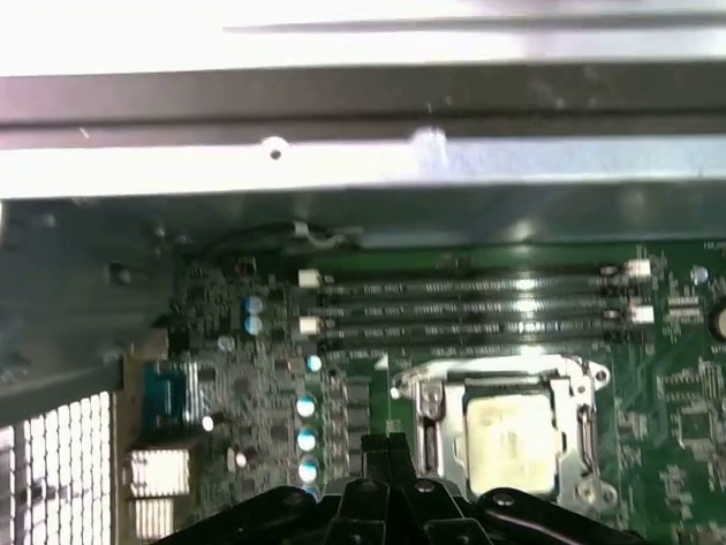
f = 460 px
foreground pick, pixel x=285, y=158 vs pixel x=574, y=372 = pixel x=285, y=158
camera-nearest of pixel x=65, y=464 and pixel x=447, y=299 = pixel x=65, y=464
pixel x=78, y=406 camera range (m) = 0.153
